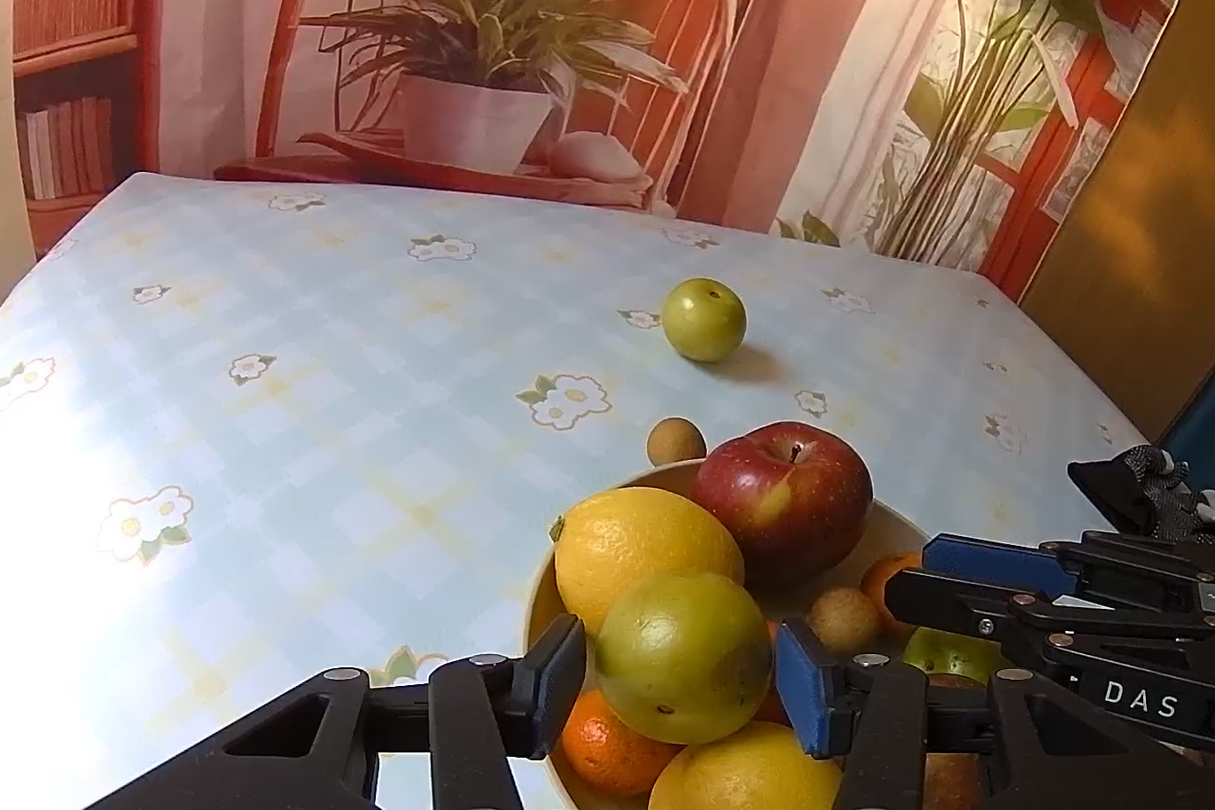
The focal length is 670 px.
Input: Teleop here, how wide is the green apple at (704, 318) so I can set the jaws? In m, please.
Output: About 0.049 m
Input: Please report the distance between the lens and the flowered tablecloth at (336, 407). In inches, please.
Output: About 10.9 in
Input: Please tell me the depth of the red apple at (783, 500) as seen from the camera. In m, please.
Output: About 0.228 m
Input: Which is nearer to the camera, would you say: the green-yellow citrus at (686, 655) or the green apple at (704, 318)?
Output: The green-yellow citrus
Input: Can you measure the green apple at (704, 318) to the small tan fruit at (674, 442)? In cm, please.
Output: About 9.5 cm
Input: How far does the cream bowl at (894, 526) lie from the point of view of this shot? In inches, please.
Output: About 11.2 in
